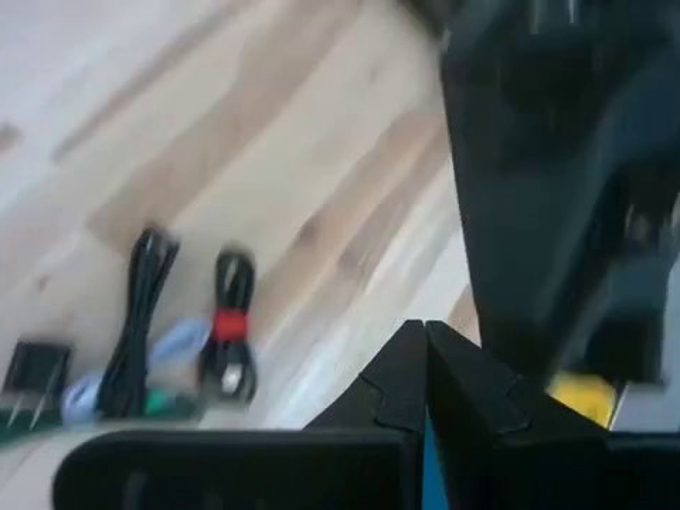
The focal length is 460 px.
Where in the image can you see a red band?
(231, 323)

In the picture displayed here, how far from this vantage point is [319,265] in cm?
44.2

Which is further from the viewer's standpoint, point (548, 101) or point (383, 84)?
point (383, 84)

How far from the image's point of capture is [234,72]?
1.453 feet

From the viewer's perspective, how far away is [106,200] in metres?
0.387

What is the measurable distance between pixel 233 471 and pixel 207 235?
38.9 cm

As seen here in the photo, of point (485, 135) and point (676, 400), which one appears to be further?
point (676, 400)

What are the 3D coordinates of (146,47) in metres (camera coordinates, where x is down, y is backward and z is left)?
(-0.181, -0.418, 0.167)

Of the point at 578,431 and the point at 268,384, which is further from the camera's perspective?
the point at 268,384

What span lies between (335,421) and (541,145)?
0.278 ft

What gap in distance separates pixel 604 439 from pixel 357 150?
0.458 m

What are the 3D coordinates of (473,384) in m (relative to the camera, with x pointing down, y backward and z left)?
(0.020, -0.071, -0.021)

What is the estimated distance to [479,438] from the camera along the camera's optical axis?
0.065 meters

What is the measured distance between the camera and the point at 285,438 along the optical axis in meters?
0.036

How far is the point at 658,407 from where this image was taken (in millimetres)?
1788

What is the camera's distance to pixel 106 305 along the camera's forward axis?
0.375 metres

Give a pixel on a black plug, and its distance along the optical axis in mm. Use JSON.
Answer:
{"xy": [31, 371], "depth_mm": 328}

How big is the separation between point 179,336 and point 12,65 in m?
0.246

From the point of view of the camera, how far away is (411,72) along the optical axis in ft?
1.693
